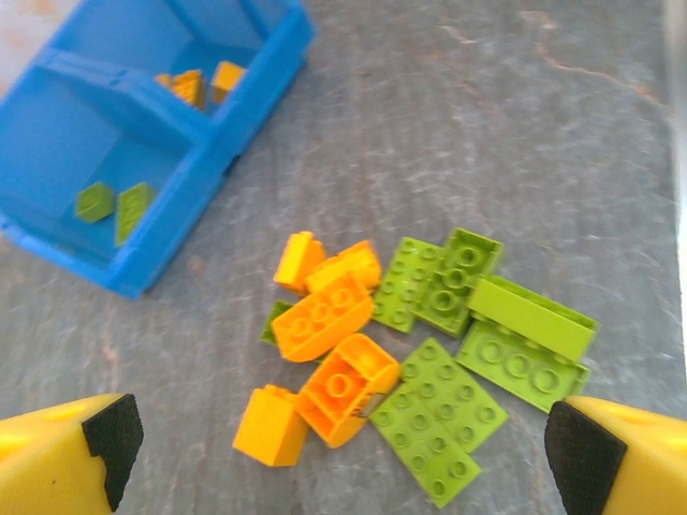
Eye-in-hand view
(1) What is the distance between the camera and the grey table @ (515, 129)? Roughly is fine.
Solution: Approx. 31 cm
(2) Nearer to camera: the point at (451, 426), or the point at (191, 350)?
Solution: The point at (451, 426)
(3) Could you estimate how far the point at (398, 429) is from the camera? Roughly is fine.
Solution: Approx. 25 cm
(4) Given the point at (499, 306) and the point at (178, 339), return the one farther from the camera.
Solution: The point at (178, 339)
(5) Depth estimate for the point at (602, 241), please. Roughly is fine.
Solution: Approx. 26 cm
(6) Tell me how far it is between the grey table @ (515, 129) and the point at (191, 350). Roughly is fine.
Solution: Approx. 31 cm
